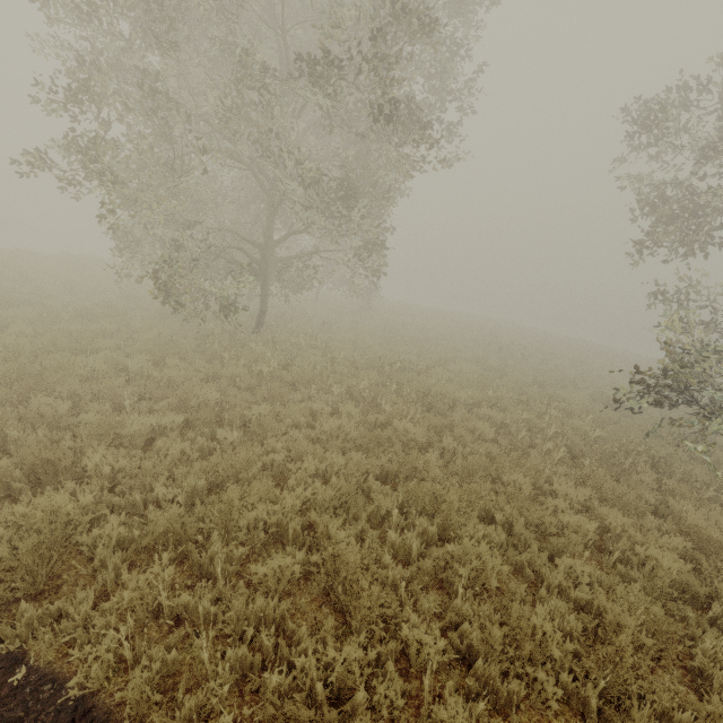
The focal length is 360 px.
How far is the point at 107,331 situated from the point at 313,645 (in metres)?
10.4

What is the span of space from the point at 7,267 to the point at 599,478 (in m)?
23.0

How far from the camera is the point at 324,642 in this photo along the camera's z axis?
3436 millimetres

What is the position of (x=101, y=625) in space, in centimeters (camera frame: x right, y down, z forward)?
(-225, 228, 312)

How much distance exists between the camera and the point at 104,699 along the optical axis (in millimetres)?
2855

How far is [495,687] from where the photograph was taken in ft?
10.9

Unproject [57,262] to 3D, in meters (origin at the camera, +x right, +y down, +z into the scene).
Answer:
(-16.96, -5.51, 20.14)

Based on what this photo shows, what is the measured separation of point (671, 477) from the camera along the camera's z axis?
8.27 metres

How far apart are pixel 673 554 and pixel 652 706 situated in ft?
9.04

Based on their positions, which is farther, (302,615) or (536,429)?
(536,429)

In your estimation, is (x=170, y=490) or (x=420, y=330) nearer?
(x=170, y=490)

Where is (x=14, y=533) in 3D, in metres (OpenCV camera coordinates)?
(-3.93, 1.95, 4.09)

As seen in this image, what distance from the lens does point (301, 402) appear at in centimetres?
913

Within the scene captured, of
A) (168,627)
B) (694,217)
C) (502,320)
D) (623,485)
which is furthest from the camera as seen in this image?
(502,320)

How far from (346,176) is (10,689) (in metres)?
11.9

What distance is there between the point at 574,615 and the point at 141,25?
1336 centimetres

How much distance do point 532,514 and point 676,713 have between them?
254 cm

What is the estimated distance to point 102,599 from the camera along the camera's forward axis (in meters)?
3.59

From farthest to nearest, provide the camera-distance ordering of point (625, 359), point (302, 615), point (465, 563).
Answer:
point (625, 359), point (465, 563), point (302, 615)

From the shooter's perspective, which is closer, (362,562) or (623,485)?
(362,562)

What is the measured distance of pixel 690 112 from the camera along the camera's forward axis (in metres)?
9.79

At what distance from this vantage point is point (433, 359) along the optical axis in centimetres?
1431
